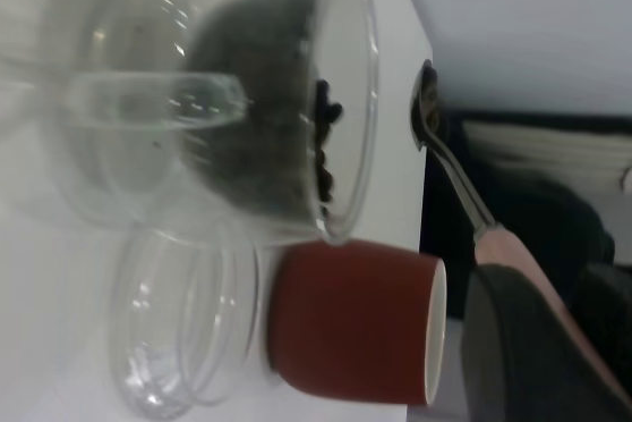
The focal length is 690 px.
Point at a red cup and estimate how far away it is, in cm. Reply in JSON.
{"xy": [356, 334], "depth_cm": 36.4}
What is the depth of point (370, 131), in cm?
26.7
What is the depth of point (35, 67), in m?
0.20
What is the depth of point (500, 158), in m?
1.41
